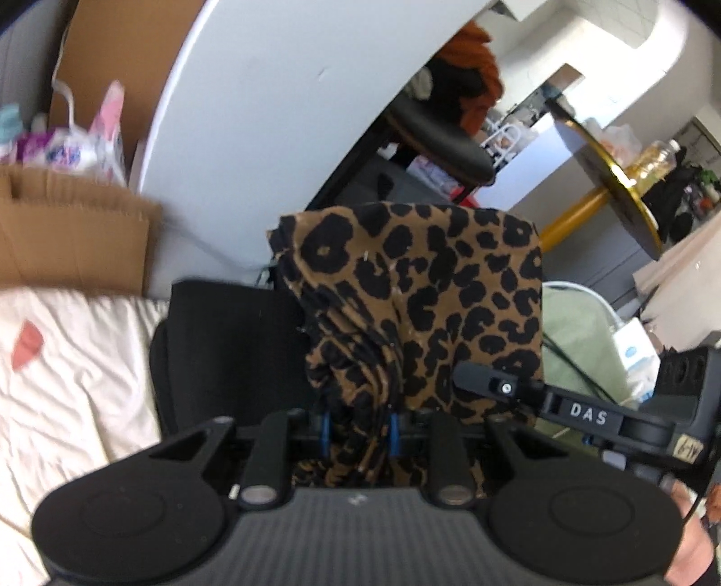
The actual distance between the point at column 272, row 302 and the point at column 374, row 181 is close to 0.347 metres.
Of the point at column 608, row 242 and the point at column 447, row 63, the one nearer the lens is the point at column 447, row 63.
Between the point at column 579, row 461 and the point at column 374, row 181, the object deeper in the scene is the point at column 374, row 181.
In this photo, of the point at column 272, row 302 and the point at column 297, row 180, the more distant one is the point at column 272, row 302.
A straight line from the point at column 579, row 461 to the point at column 608, row 242 would be 2.530 metres long.
The segment joining the point at column 447, row 63 and the point at column 297, row 180 has a length of 0.640 metres.
In camera coordinates, the point at column 212, row 512 has a depth of 0.050 metres.
